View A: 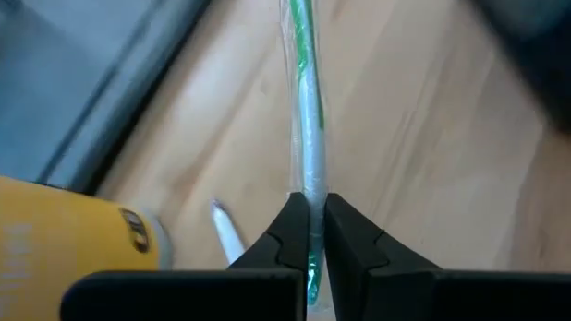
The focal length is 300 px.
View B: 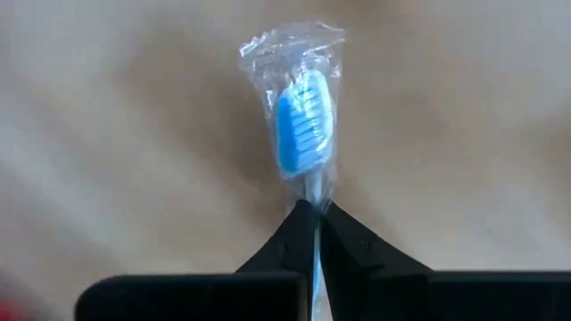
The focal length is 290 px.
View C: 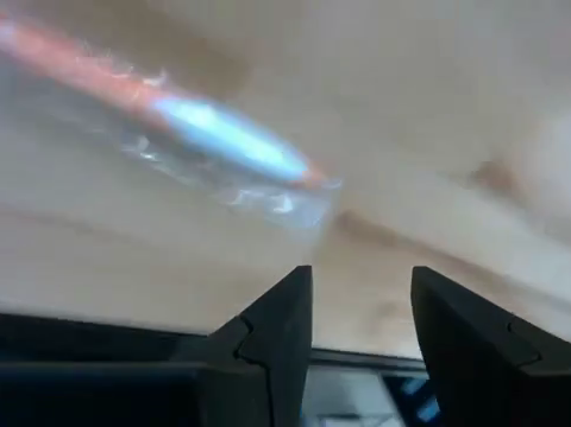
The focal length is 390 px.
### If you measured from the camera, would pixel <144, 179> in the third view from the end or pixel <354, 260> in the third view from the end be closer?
Looking at pixel <144, 179> in the third view from the end and pixel <354, 260> in the third view from the end, the camera sits closer to pixel <354, 260> in the third view from the end.

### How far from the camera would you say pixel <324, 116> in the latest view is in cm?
Pixel <324, 116> in the latest view appears at a camera distance of 16.7 cm.

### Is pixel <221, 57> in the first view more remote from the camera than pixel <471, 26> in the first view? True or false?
True.

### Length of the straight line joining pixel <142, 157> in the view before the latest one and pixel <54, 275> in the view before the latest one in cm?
The real-world distance between pixel <142, 157> in the view before the latest one and pixel <54, 275> in the view before the latest one is approximately 8.2 cm.

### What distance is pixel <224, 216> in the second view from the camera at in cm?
The camera is separated from pixel <224, 216> in the second view by 9.5 cm.

